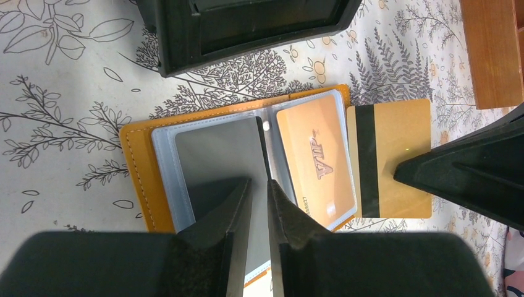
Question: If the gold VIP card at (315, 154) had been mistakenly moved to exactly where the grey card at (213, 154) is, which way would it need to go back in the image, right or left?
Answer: Right

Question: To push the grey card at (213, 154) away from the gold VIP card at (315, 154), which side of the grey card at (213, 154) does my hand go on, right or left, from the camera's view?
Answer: Right

